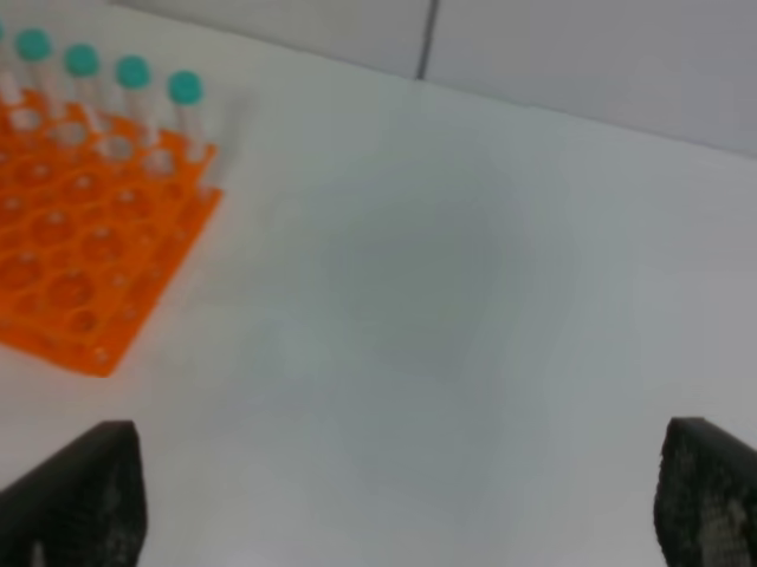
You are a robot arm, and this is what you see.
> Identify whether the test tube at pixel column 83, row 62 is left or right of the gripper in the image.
left
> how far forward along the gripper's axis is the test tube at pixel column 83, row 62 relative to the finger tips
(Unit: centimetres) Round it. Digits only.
38
